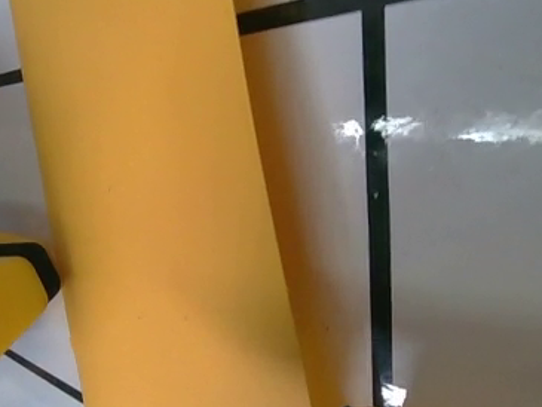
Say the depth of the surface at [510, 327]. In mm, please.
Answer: 83
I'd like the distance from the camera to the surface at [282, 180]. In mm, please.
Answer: 106
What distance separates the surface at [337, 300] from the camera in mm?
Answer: 102
